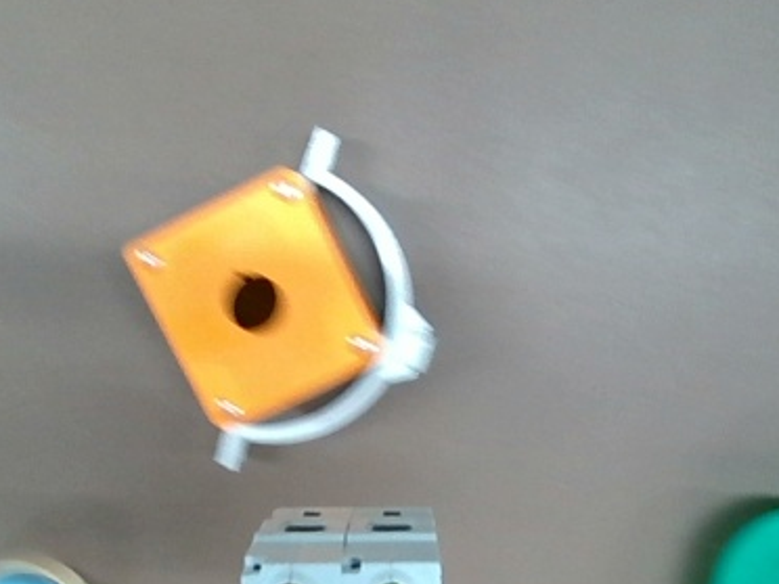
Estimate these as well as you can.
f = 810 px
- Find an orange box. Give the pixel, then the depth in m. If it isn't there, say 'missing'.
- (262, 310), 0.32 metres
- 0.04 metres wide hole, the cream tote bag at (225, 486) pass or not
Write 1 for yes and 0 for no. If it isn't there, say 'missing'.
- missing
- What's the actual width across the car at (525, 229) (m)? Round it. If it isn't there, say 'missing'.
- missing
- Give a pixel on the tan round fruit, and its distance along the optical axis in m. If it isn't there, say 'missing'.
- missing
